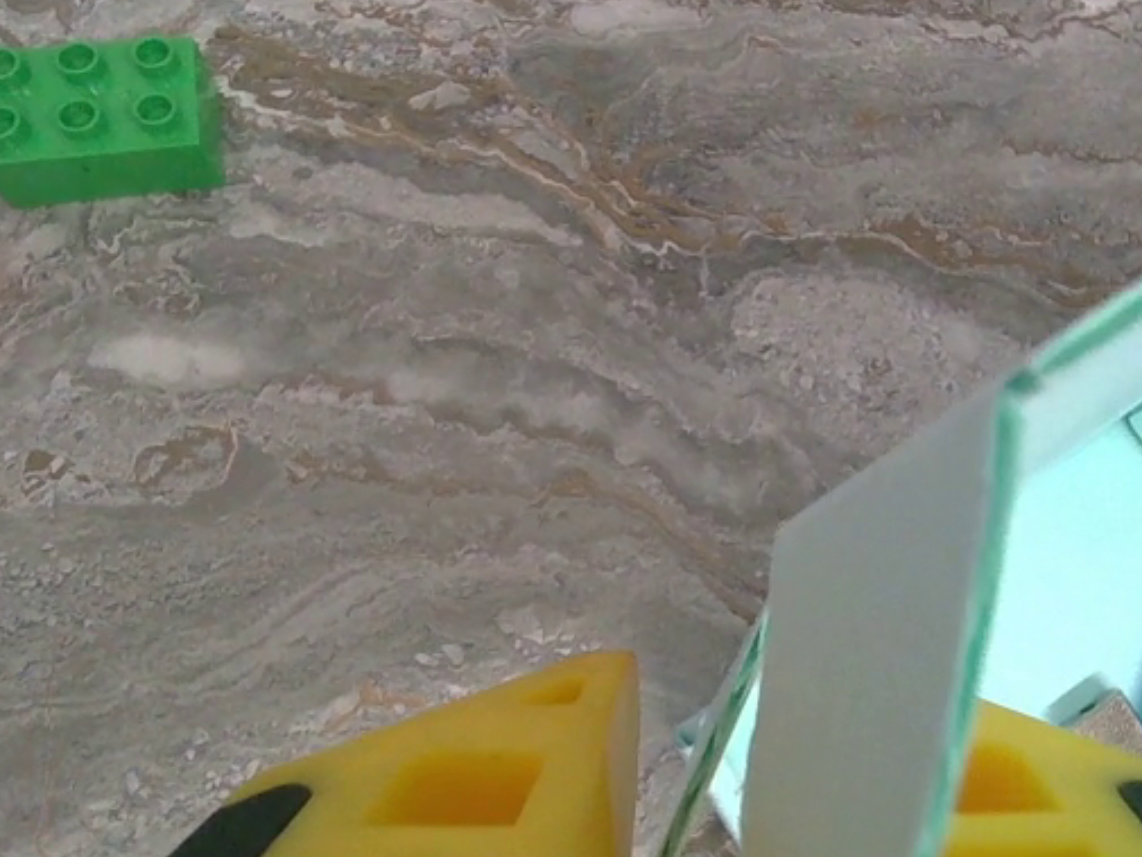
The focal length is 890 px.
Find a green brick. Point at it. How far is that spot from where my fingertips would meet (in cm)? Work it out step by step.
Where the fingertips would meet: pixel (711, 699), depth ≈ 9.3 cm
Green brick: pixel (87, 120), depth ≈ 20.4 cm
Ahead = object depth - fingertip depth = 20.4 - 9.3 = 11.1 cm
Right of the fingertips ≈ -14.4 cm
Down from the fingertips ≈ -9.2 cm
Total distance = sqrt(ahead^2 + right^2 + down^2) = sqrt(11.1^2 + (-14.4)^2 + (-9.2)^2) = 20.4 cm
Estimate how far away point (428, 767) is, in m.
0.069
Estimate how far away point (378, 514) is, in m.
0.203
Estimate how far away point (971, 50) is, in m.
0.284
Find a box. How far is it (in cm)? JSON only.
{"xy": [1127, 489], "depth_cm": 23.4}
